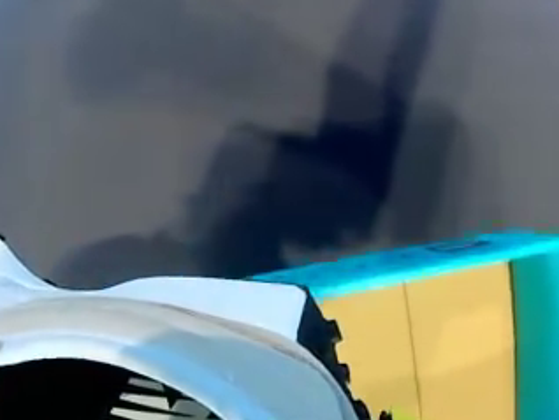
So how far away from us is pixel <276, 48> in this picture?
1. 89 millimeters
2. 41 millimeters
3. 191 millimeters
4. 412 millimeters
4.
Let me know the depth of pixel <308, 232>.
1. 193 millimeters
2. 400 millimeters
2.
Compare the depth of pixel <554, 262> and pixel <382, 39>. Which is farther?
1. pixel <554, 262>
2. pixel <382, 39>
2.
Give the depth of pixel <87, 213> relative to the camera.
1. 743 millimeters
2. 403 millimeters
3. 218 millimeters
2.
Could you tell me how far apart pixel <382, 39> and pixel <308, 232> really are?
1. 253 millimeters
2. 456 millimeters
1.
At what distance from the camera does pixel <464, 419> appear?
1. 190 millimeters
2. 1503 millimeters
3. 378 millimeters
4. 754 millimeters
3.
